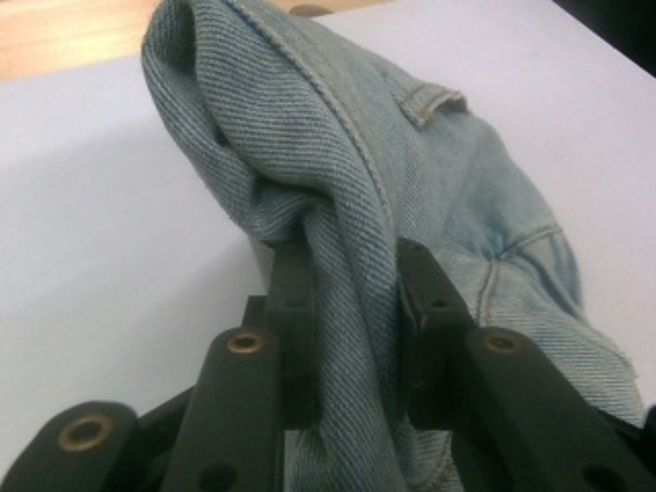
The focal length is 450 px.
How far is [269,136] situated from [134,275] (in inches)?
4.78

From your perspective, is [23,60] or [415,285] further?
[23,60]

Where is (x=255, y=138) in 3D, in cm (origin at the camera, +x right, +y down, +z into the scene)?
(-1.4, -2.1, 8.7)

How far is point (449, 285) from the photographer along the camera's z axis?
8.3cm

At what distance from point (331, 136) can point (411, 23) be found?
0.317 metres

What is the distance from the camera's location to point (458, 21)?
0.377m

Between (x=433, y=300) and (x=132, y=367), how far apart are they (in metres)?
0.129

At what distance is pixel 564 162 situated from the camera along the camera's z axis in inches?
12.22

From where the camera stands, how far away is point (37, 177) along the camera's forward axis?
191 millimetres

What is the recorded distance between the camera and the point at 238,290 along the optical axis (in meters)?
0.191

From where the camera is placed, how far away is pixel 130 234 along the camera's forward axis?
0.189 m

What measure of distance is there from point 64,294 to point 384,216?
0.471 feet

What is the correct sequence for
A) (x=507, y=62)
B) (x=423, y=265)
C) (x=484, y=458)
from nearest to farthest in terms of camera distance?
(x=484, y=458), (x=423, y=265), (x=507, y=62)

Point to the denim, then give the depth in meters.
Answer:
(353, 206), 0.083 meters

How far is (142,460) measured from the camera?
2.32 inches

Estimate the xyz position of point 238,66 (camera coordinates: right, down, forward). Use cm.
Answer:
(-1.7, -3.5, 8.4)

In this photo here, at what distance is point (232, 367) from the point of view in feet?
0.209

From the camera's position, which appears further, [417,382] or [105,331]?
[105,331]
